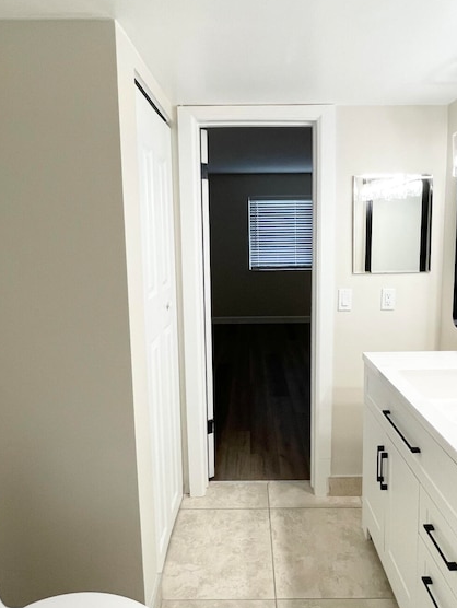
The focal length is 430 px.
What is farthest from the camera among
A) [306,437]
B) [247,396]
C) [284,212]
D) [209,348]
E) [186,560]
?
[284,212]

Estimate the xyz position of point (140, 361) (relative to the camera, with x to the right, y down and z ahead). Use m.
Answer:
(-0.30, 0.20, 1.53)

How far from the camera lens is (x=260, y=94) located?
1964 mm

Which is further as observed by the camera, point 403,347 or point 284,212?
point 284,212

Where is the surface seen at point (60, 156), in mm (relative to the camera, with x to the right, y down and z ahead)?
(-515, -457, 1313)

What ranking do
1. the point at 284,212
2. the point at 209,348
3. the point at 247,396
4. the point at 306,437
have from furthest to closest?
1. the point at 284,212
2. the point at 247,396
3. the point at 306,437
4. the point at 209,348

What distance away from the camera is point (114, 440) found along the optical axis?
1.47 m

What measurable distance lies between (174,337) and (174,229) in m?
0.56

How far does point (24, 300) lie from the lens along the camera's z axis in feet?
4.58

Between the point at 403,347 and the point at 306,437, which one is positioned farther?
the point at 306,437

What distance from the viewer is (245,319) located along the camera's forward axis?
21.1 feet

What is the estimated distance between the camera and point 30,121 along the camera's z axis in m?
1.30

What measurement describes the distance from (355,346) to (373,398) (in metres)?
0.43

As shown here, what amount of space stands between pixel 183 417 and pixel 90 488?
0.93m

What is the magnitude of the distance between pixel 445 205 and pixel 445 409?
3.52ft

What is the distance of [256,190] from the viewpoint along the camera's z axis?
6000 mm

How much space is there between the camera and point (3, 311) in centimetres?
140

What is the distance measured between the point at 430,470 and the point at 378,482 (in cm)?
57

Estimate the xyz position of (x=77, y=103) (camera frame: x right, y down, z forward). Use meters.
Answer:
(-0.46, -0.61, 1.28)

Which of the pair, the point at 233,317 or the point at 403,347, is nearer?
the point at 403,347

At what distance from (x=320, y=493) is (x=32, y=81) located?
2.35 meters

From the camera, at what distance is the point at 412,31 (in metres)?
1.26

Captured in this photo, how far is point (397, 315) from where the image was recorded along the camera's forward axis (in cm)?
228
